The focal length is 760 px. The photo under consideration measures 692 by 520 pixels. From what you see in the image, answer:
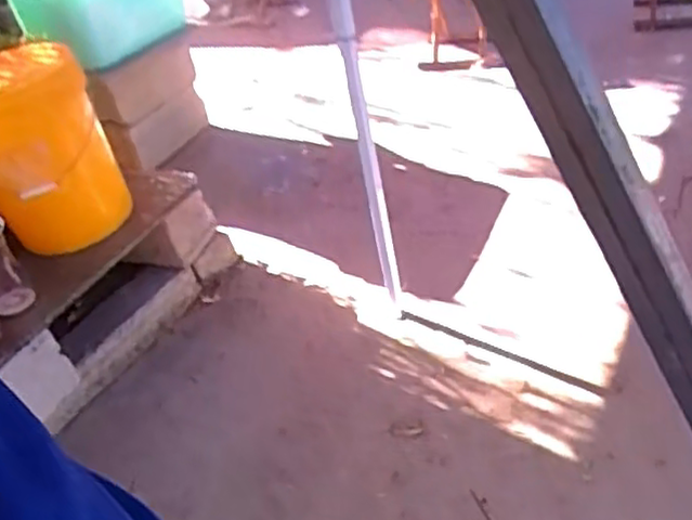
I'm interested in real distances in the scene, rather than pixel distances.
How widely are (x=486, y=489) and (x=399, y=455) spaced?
20.8 cm

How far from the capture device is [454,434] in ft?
5.186

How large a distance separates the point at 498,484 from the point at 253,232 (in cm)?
96.7

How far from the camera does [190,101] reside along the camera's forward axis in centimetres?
243.2

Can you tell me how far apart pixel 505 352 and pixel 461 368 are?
105 millimetres

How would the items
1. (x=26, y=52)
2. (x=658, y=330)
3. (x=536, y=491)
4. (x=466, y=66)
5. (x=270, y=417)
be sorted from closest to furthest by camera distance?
(x=658, y=330) < (x=536, y=491) < (x=26, y=52) < (x=270, y=417) < (x=466, y=66)

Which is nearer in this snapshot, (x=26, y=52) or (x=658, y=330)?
(x=658, y=330)

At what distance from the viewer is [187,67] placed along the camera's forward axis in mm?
2395

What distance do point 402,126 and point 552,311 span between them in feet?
2.715

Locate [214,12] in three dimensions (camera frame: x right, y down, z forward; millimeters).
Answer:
(-460, -875, 2769)

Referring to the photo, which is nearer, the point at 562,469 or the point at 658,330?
the point at 658,330

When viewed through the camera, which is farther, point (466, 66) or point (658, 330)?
point (466, 66)

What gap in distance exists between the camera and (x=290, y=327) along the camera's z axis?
1.945 m

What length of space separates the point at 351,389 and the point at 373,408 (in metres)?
0.078

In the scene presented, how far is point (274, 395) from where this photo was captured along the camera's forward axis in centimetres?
181.4

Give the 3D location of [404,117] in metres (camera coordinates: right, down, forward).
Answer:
(0.183, -0.442, 2.373)

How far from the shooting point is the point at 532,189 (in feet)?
6.656

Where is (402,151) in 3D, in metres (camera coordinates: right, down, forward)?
(0.172, -0.328, 2.308)

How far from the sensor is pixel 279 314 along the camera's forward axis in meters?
1.967

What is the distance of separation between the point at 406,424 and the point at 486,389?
191 millimetres

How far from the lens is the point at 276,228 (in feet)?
6.909

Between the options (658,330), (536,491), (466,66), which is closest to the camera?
(658,330)

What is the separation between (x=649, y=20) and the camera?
2273 mm
